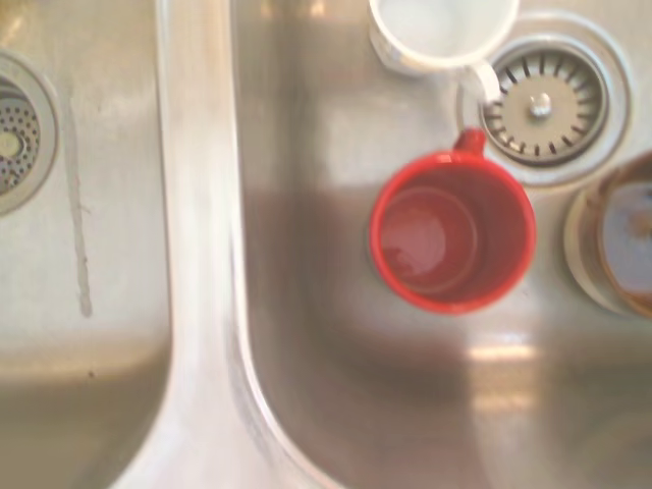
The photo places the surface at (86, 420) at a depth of 37.5cm.
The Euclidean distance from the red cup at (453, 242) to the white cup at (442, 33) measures 13.8cm.
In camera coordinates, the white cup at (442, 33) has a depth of 40.0cm.
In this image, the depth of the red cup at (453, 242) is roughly 42.0cm.
